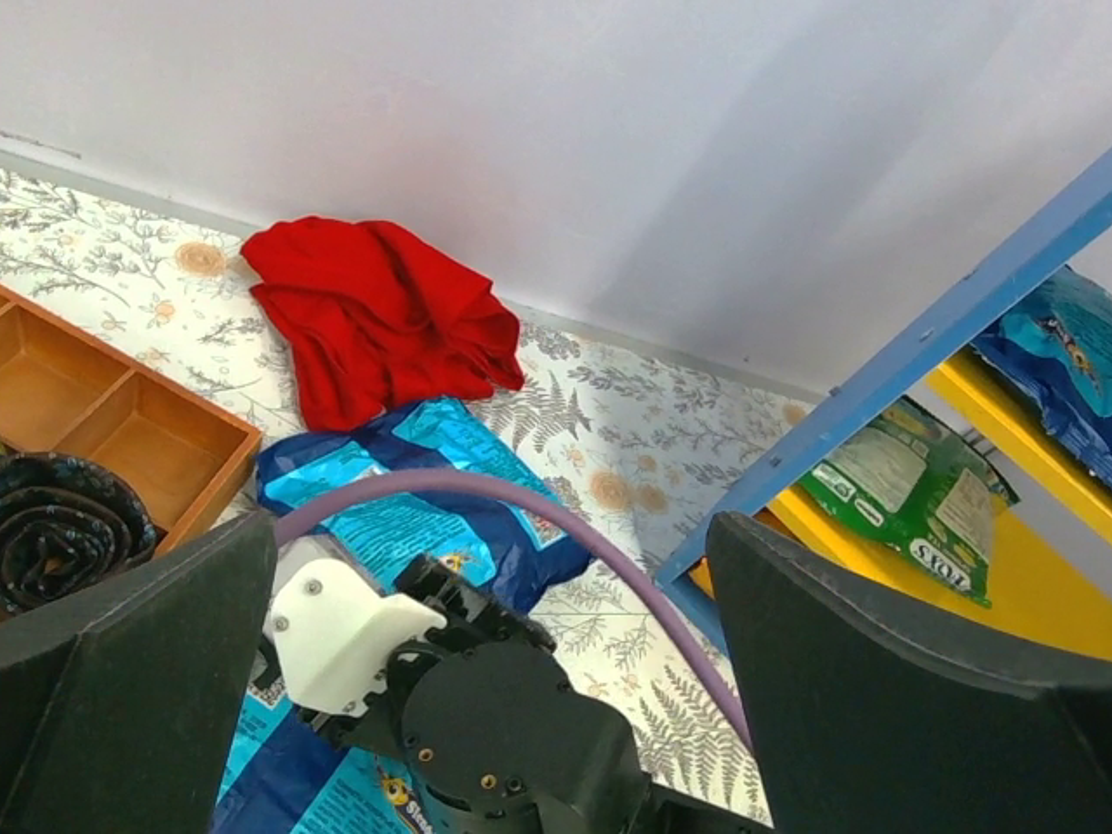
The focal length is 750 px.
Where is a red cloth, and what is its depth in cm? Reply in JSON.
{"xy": [391, 320], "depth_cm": 58.2}
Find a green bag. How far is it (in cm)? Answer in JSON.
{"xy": [904, 485], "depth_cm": 50.6}
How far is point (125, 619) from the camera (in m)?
0.089
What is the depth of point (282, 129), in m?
0.597
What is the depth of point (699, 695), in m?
0.544
